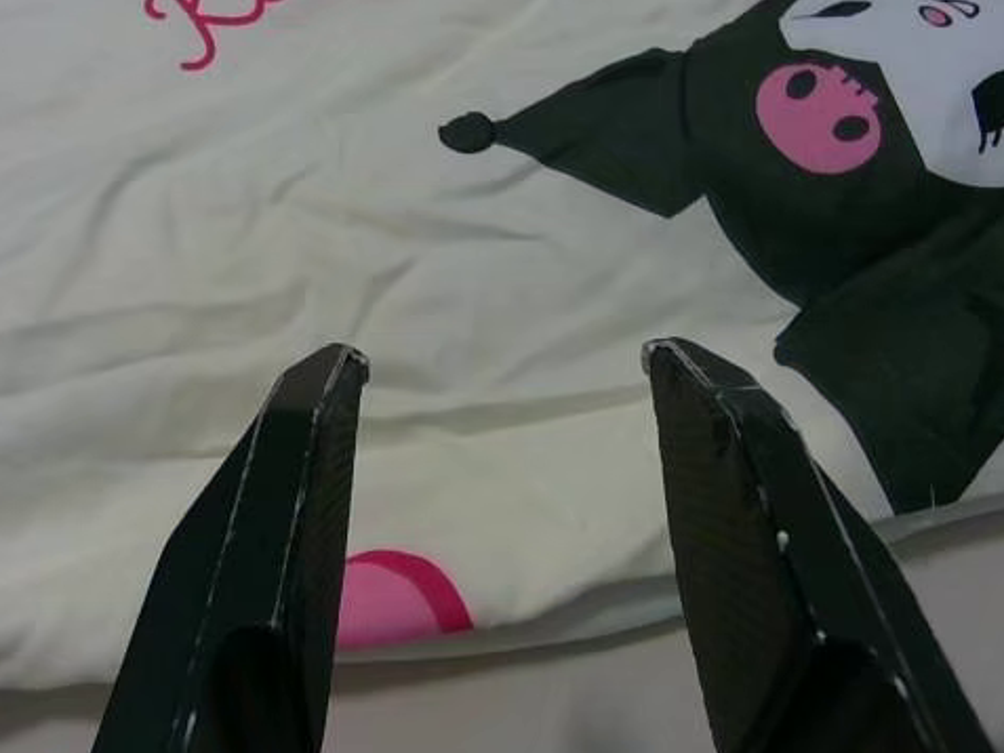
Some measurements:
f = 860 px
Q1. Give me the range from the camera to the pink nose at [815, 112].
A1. It's 0.256 m away.

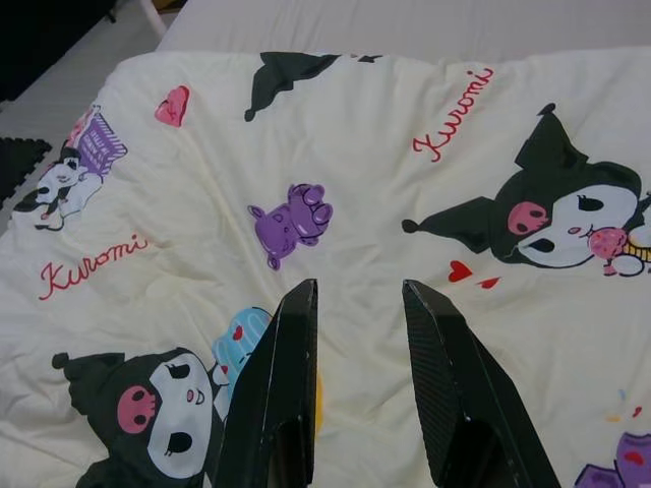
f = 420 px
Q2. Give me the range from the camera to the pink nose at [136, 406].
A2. It's 0.391 m away.

